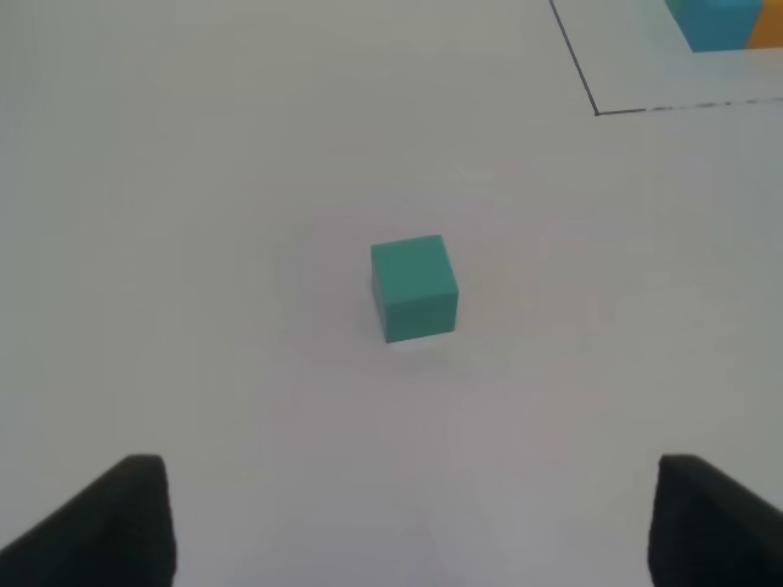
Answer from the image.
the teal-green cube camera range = 38 centimeters
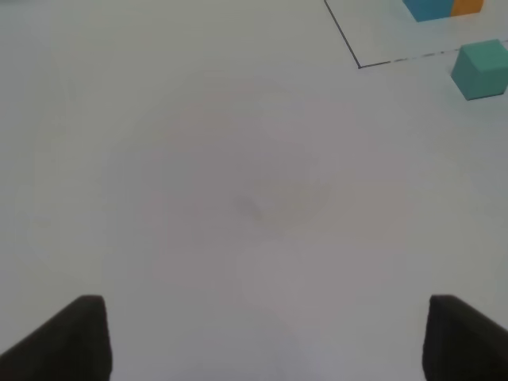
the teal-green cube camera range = 47 centimeters
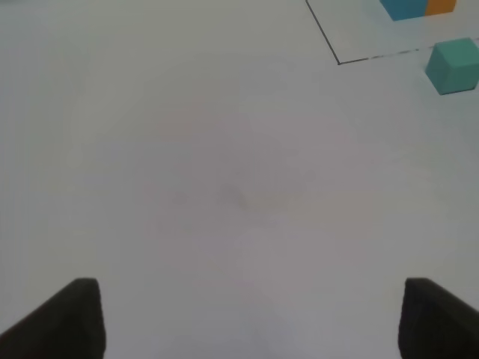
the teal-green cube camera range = 47 centimeters
